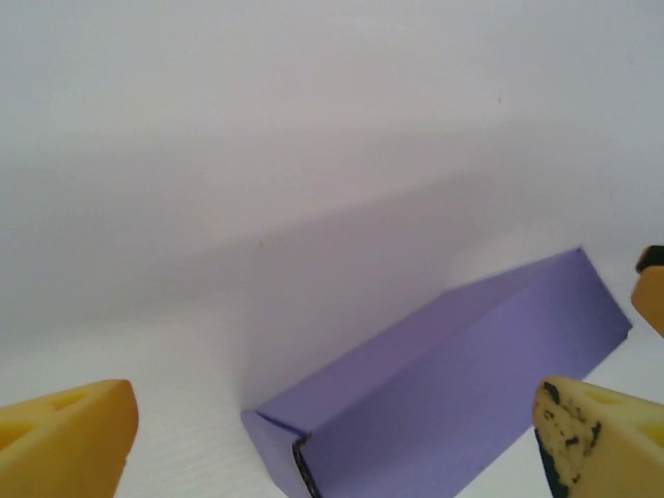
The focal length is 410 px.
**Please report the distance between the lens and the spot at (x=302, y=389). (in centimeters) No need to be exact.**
Approximately 20 cm.

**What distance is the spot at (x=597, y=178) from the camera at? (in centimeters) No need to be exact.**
Approximately 35 cm.

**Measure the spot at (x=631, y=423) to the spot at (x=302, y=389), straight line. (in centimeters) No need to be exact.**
Approximately 15 cm.

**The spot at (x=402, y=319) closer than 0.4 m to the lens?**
Yes.

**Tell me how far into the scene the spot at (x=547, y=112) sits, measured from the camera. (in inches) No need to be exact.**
Approximately 14 in.

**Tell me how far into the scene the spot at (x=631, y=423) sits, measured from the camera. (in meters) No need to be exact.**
Approximately 0.07 m.

